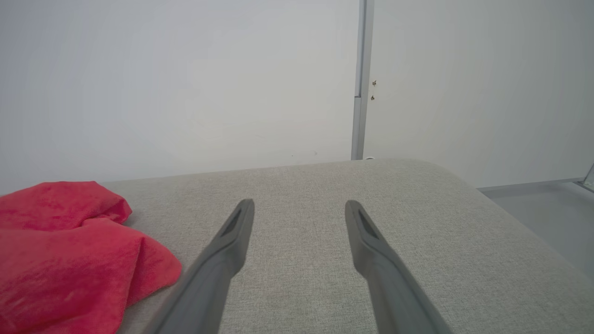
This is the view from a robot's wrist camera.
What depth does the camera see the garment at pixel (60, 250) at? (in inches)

6.7 in

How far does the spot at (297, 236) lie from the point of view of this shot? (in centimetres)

26.7 cm

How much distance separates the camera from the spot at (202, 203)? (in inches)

13.2 in

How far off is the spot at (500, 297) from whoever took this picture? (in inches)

7.5 in

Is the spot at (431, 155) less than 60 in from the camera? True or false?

True

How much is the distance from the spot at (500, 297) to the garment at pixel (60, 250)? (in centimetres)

36.2 cm

